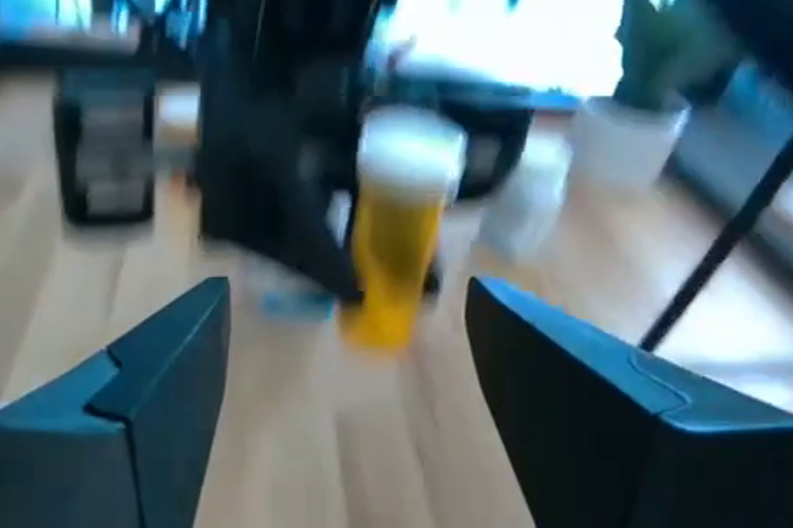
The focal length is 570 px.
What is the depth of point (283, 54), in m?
0.21
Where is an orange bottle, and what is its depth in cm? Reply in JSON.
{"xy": [396, 232], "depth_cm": 13.9}
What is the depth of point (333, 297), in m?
0.16
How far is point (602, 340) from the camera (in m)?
0.08
